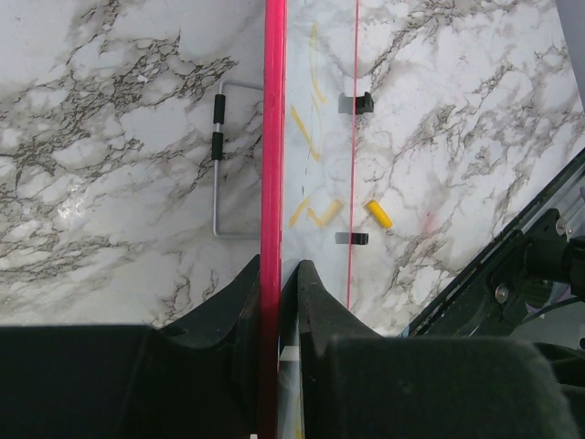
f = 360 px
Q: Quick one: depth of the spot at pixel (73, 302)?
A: Maybe 299 mm.
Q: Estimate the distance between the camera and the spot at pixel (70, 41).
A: Roughly 287 mm from the viewpoint.
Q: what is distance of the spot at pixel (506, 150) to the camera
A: It's about 542 mm away.
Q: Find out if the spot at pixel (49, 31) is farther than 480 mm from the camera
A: no
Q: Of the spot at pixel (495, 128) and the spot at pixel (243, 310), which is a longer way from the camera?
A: The spot at pixel (495, 128) is further.
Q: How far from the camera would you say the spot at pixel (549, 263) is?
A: I'd say 526 mm.
